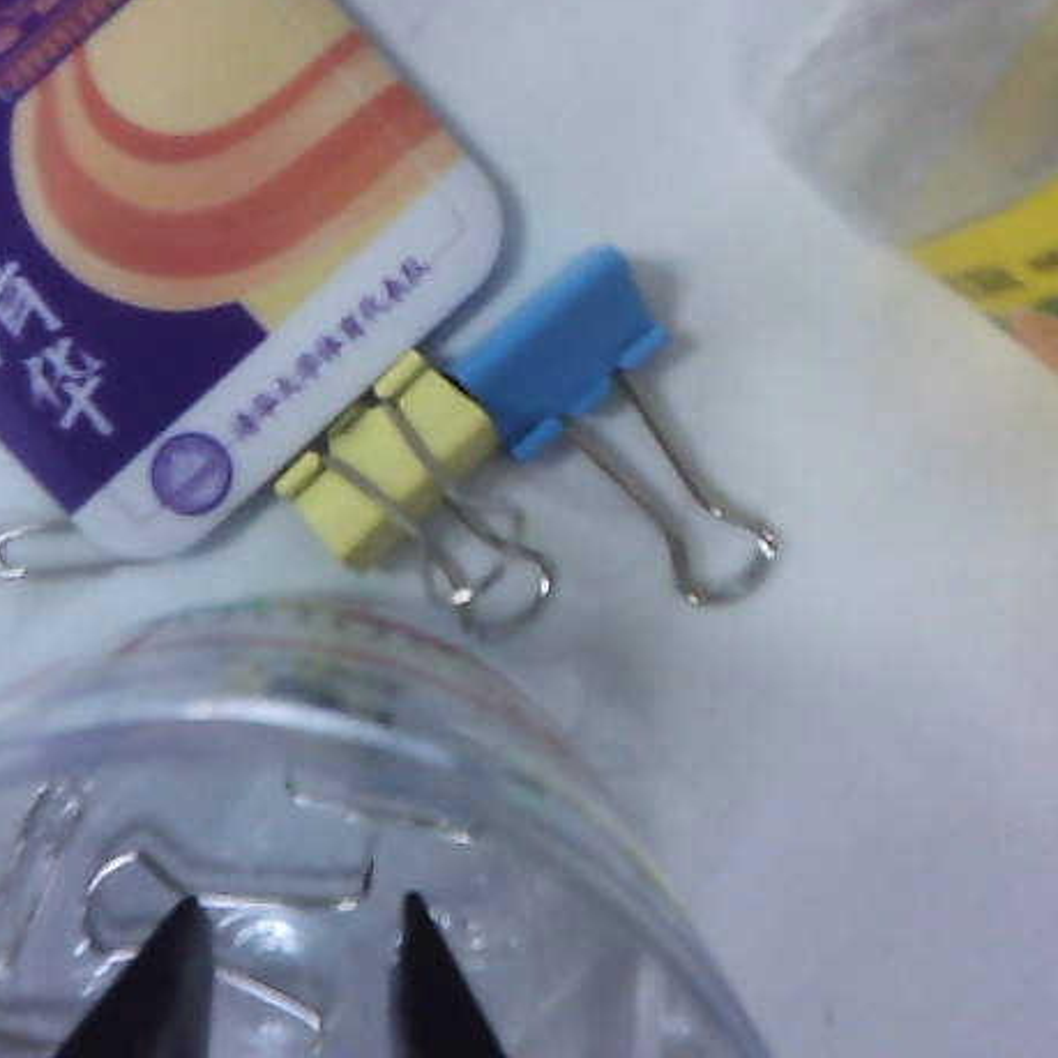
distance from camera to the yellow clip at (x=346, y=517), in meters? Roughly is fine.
The yellow clip at (x=346, y=517) sits about 0.13 m away.
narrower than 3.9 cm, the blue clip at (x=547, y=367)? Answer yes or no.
Yes.
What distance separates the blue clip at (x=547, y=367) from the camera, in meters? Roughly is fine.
Roughly 0.14 m.
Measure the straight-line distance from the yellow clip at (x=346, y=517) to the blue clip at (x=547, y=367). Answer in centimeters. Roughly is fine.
Roughly 3 cm.
